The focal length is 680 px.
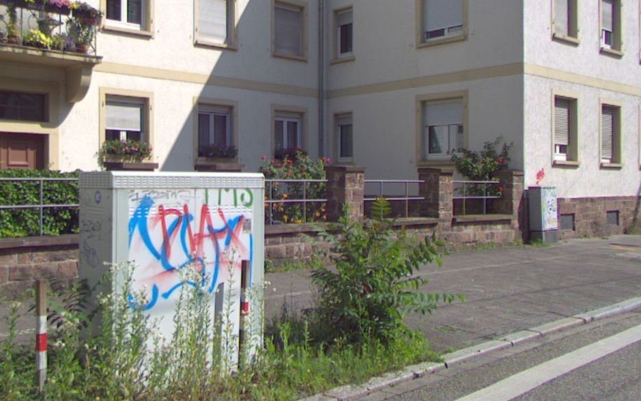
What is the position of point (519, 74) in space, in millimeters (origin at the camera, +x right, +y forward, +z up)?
(4485, 16796, 2834)

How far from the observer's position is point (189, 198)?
15.9 feet

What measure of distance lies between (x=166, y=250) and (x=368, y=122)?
15358 millimetres

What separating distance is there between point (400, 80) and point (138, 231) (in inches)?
597

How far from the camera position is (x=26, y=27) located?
13533 mm

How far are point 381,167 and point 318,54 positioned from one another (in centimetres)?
377

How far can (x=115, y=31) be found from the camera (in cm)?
1514

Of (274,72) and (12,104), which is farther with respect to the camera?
(274,72)

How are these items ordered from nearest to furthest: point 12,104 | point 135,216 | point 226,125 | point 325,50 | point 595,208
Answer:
point 135,216, point 12,104, point 226,125, point 595,208, point 325,50

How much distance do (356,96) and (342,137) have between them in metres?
1.31

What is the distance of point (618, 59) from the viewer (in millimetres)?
20300

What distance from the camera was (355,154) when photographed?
20.0m

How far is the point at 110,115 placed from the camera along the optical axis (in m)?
15.3

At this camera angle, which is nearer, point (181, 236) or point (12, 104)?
point (181, 236)

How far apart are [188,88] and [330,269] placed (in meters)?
11.3

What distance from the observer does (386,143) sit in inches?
762

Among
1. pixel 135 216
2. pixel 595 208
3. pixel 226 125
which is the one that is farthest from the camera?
pixel 595 208

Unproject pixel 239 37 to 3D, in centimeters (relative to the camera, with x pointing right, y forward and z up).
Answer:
(-216, 1801, 420)

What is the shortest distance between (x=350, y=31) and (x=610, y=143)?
7741 mm

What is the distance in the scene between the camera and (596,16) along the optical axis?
19.2 m

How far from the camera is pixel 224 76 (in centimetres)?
1760

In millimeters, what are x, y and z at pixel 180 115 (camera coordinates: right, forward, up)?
(-3498, 16653, 2049)

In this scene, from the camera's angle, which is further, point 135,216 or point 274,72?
point 274,72
